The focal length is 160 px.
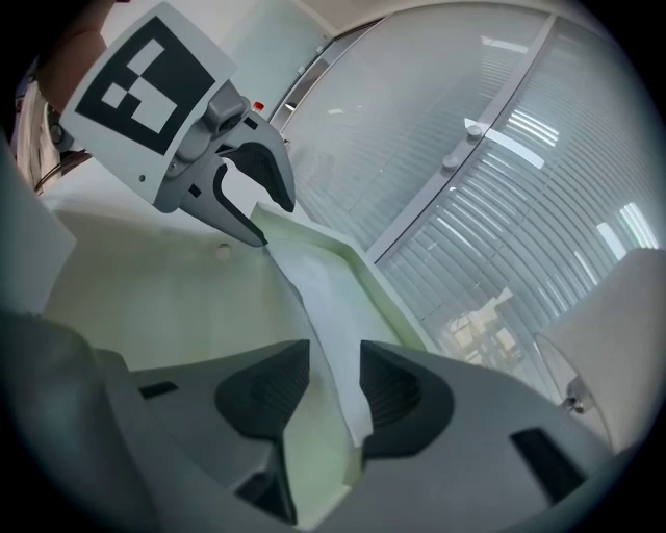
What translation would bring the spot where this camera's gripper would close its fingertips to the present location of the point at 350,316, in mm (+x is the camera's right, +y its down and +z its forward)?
(32, 22, 113)

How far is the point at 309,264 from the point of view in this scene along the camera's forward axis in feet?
0.793

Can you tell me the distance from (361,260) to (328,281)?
7.9cm

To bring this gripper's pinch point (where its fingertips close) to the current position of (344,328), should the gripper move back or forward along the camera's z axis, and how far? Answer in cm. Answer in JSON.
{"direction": "forward", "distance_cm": 9.0}

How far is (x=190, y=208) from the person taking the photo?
90 mm

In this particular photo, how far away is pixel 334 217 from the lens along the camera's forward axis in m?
0.460

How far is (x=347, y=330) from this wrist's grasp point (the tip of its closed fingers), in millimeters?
98

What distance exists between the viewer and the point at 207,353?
0.304 feet

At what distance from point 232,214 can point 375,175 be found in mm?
371

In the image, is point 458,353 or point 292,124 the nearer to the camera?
point 458,353

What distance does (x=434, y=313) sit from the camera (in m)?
0.257

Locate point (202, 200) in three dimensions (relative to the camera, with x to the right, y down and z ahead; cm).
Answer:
(-9.9, -4.9, 9.5)

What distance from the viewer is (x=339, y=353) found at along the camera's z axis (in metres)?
0.163

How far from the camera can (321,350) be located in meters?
0.155

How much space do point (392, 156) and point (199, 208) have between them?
420 mm

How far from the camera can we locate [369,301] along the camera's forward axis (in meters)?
0.281

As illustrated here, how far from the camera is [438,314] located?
0.251 metres

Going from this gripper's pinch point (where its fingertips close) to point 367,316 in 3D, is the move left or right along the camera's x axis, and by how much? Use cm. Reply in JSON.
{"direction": "right", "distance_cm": 6.4}

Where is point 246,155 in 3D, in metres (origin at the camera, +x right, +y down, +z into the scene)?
(-0.084, -0.106, 0.124)

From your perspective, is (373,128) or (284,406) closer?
(284,406)

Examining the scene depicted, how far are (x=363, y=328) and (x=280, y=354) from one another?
0.162m

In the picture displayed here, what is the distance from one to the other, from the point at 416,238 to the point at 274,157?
0.939ft

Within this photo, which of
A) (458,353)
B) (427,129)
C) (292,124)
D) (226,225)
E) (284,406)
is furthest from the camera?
(292,124)

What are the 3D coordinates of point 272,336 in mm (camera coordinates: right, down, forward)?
(-60, 72, 143)

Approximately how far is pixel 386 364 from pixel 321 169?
0.605 m

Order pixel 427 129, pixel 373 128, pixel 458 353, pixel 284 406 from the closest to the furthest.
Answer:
pixel 284 406 < pixel 458 353 < pixel 427 129 < pixel 373 128

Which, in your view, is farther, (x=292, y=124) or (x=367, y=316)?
(x=292, y=124)
